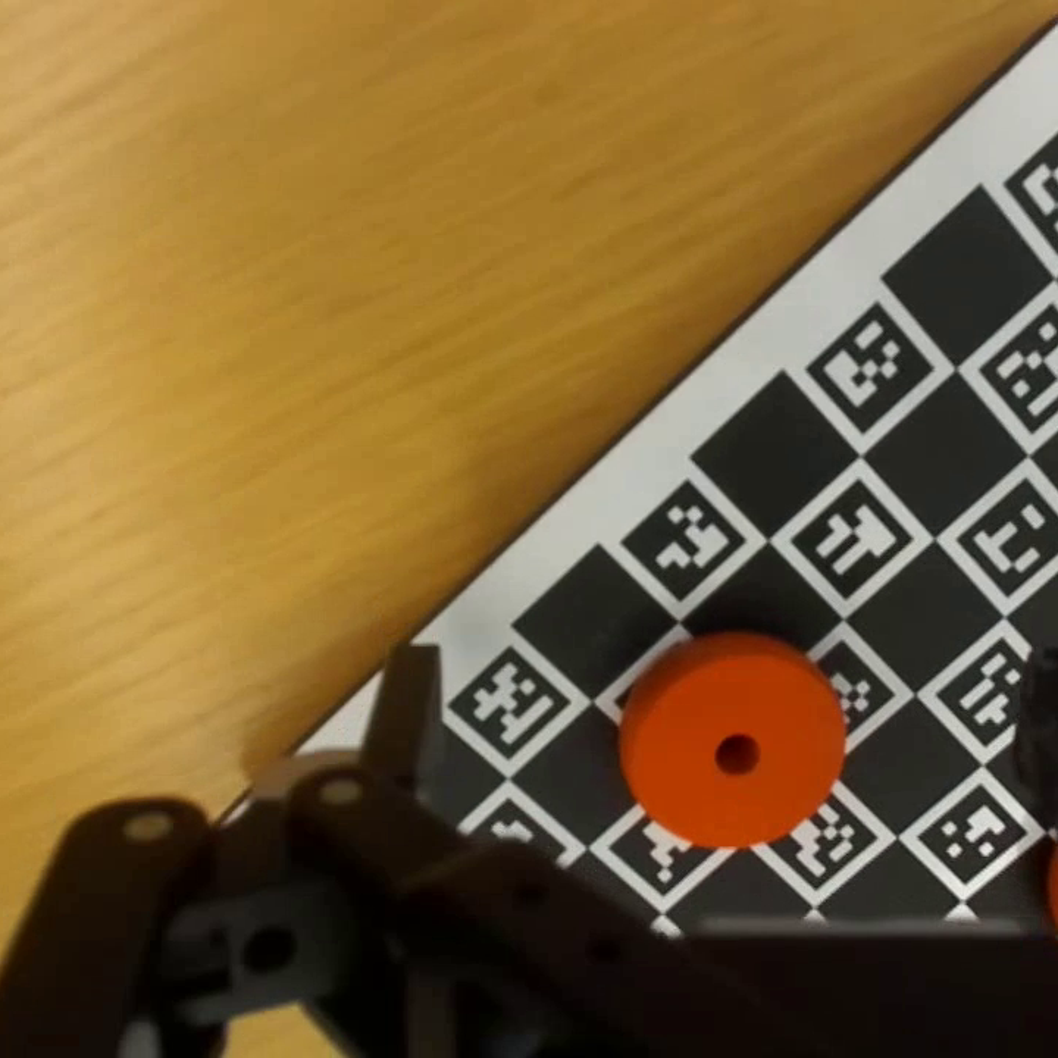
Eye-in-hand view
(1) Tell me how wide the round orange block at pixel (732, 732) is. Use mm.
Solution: Roughly 37 mm
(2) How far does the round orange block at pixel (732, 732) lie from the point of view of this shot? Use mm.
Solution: Roughly 176 mm
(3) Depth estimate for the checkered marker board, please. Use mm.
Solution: Roughly 175 mm
